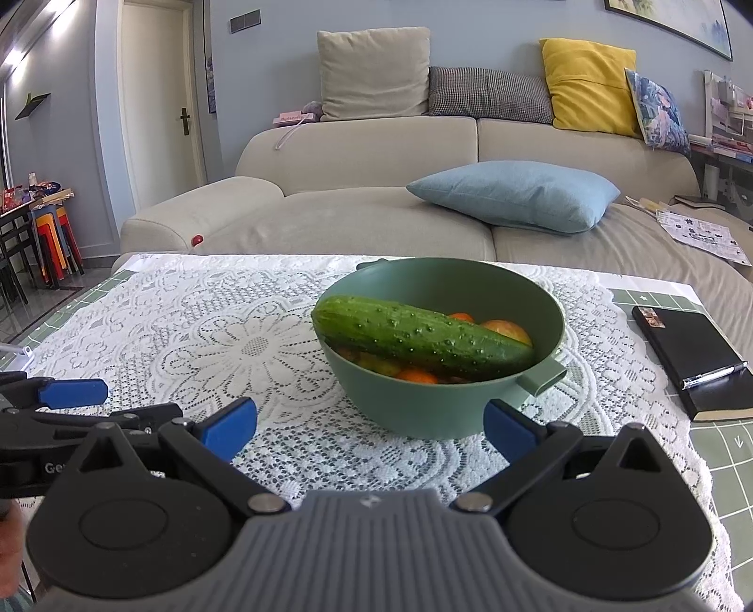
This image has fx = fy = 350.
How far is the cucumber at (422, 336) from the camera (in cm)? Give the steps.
Real size ≈ 3.7 cm
Edge pixels: (415, 365), (429, 310)
Apparent size = sqrt((429 - 415)^2 + (365 - 310)^2) = 57 px
Depth = focal length * real size / apparent size = 350 * 3.7 / 57 = 22.7 cm
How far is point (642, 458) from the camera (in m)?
0.06
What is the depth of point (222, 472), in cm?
6.4
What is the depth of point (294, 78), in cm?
129.0
